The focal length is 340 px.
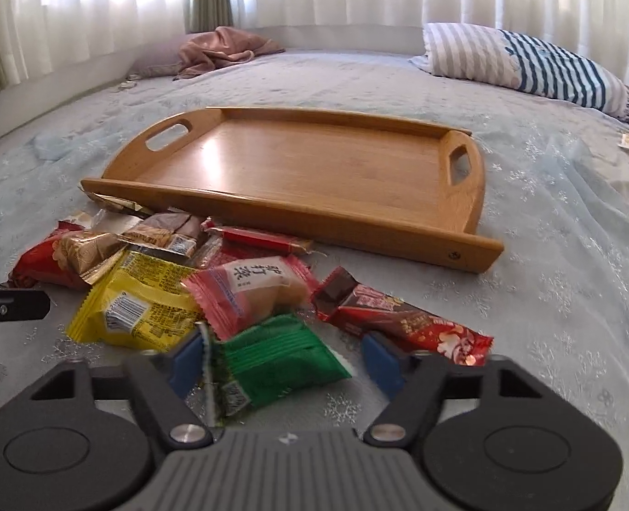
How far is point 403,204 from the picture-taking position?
0.879ft

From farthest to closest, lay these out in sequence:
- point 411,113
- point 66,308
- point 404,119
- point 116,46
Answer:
1. point 116,46
2. point 411,113
3. point 404,119
4. point 66,308

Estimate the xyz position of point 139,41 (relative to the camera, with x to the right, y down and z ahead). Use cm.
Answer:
(-71.7, -90.6, 109.9)

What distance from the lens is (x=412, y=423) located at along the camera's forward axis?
0.198 ft

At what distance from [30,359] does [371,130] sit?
422 millimetres

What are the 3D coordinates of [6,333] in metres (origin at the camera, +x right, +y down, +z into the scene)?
(-0.209, 0.055, 0.159)

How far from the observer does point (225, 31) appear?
125.1 centimetres

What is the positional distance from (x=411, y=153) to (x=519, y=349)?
0.827 feet

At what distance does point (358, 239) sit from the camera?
22.6 cm

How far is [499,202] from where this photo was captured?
28.2 cm

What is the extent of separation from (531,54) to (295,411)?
1346 millimetres

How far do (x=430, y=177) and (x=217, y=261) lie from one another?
213 millimetres

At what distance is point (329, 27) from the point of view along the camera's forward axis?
1409mm

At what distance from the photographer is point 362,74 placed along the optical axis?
85.1cm

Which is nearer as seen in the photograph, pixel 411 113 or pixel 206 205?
pixel 206 205

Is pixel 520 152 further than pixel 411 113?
No

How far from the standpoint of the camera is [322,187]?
0.291 m

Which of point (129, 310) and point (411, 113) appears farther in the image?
point (411, 113)

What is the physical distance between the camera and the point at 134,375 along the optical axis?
0.242ft

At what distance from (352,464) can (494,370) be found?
5.2 centimetres

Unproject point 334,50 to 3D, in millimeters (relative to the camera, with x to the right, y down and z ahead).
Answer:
(110, -964, 1415)

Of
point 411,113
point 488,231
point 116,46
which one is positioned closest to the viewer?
point 488,231

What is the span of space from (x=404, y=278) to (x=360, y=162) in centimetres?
16.2
